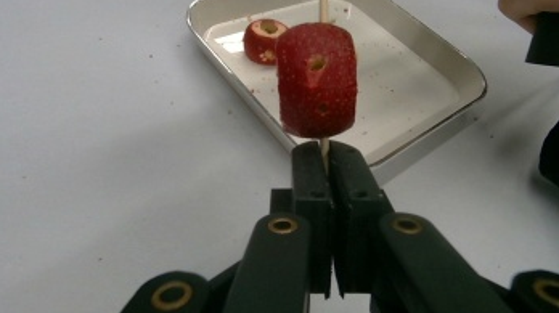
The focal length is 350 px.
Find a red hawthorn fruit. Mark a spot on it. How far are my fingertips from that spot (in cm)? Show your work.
Where the fingertips would meet: at (317, 170), depth ~ 11.2 cm
Red hawthorn fruit: at (315, 45), depth ~ 8.1 cm
Ahead = object depth - fingertip depth = 8.1 - 11.2 = -3.1 cm
Right of the fingertips ~ -0.3 cm
Down from the fingertips ~ -3.1 cm
Straight-line distance = sqrt(ahead**2 + right**2 + down**2) = sqrt((-3.1)**2 + (-0.3)**2 + (-3.1)**2) = 4.4 cm
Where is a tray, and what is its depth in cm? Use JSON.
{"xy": [421, 82], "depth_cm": 23.1}
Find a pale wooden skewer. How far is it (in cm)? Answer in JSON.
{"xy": [325, 145], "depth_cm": 9.7}
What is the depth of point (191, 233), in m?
0.143
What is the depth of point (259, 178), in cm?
16.5
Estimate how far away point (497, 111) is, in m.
0.231
